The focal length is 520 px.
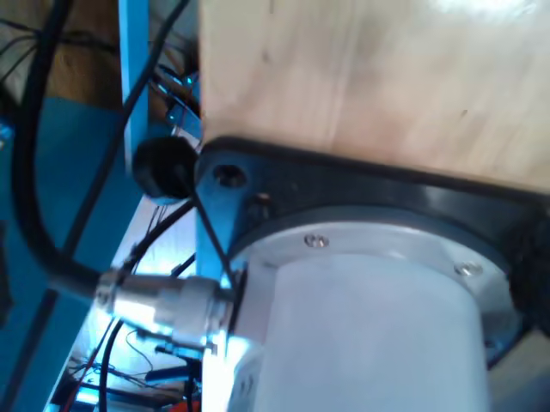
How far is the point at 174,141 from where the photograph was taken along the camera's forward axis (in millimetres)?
194

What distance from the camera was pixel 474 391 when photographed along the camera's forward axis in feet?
0.526

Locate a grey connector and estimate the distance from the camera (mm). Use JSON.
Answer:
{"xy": [168, 300], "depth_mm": 189}

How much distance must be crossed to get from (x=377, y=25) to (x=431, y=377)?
10.0cm

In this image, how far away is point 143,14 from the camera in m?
1.033

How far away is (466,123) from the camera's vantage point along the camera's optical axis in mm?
159

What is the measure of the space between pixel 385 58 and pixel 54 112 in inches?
51.94

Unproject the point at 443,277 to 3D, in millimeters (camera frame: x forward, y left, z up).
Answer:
(181, -59, -23)

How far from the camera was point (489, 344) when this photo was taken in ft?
0.709

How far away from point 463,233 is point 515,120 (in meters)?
0.040

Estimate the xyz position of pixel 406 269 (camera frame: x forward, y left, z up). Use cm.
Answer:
(17.6, -4.5, -2.0)

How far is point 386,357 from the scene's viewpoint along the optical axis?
15.4cm

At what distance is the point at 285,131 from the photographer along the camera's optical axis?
17.1cm

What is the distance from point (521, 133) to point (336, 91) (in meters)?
0.057

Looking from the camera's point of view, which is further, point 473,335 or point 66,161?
point 66,161

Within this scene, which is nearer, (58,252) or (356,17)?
(356,17)

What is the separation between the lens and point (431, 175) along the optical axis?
0.574ft
